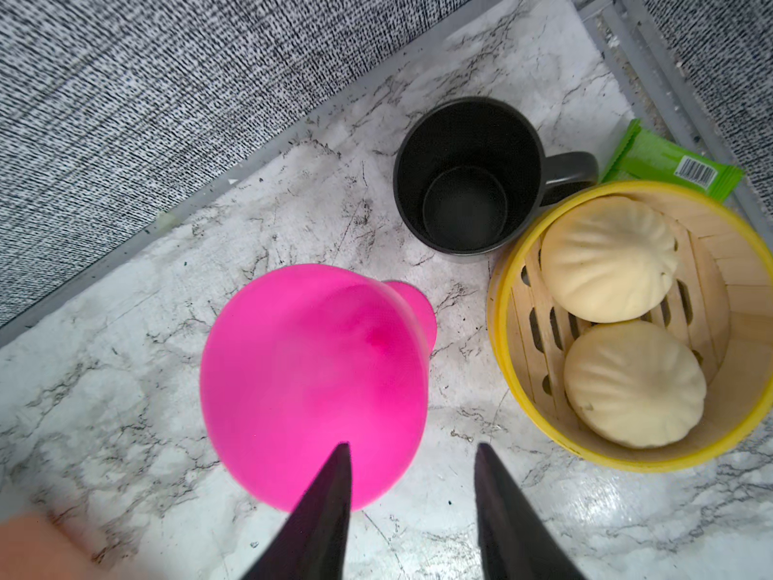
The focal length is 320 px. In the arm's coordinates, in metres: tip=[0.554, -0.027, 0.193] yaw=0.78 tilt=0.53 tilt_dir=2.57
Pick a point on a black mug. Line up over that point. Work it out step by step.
Black mug: at (476, 176)
Spot straight below the gripper: (443, 359)
Error right in the image ~ 0.026 m
Error up in the image ~ 0.140 m
Image right, in the arm's axes = (cos(yaw), sin(yaw)) = (cos(0.78), sin(0.78)) = (0.711, 0.703)
Image up, in the arm's axes = (-sin(yaw), cos(yaw)) = (-0.703, 0.711)
Move = error right * image right + error up * image up = 0.026 * (0.711, 0.703) + 0.140 * (-0.703, 0.711) = (-0.080, 0.118) m
Goal = tip + move = (0.554, -0.027) + (-0.080, 0.118) = (0.474, 0.091) m
Distance to move = sqrt((-0.080)**2 + 0.118**2) = 0.143 m
Lined up before moving (within 0.02 m)? 0.143 >= 0.02, so no
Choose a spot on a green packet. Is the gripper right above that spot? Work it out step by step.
Green packet: at (646, 158)
Spot straight below the gripper: (443, 359)
Error right in the image ~ 0.149 m
Error up in the image ~ 0.144 m
Image right, in the arm's axes = (cos(yaw), sin(yaw)) = (cos(0.78), sin(0.78)) = (0.711, 0.703)
Image up, in the arm's axes = (-sin(yaw), cos(yaw)) = (-0.703, 0.711)
Move = error right * image right + error up * image up = 0.149 * (0.711, 0.703) + 0.144 * (-0.703, 0.711) = (0.005, 0.207) m
Goal = tip + move = (0.554, -0.027) + (0.005, 0.207) = (0.559, 0.180) m
Distance to move = sqrt(0.005**2 + 0.207**2) = 0.207 m
Lined up (within 0.02 m)? 0.207 >= 0.02, so no
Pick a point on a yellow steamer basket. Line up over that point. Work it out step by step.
Yellow steamer basket: at (727, 309)
Spot straight below the gripper: (443, 359)
Error right in the image ~ 0.187 m
Error up in the image ~ 0.041 m
Image right, in the arm's axes = (cos(yaw), sin(yaw)) = (cos(0.78), sin(0.78)) = (0.711, 0.703)
Image up, in the arm's axes = (-sin(yaw), cos(yaw)) = (-0.703, 0.711)
Move = error right * image right + error up * image up = 0.187 * (0.711, 0.703) + 0.041 * (-0.703, 0.711) = (0.104, 0.161) m
Goal = tip + move = (0.554, -0.027) + (0.104, 0.161) = (0.658, 0.134) m
Distance to move = sqrt(0.104**2 + 0.161**2) = 0.192 m
Lined up before moving (within 0.02 m)? 0.192 >= 0.02, so no
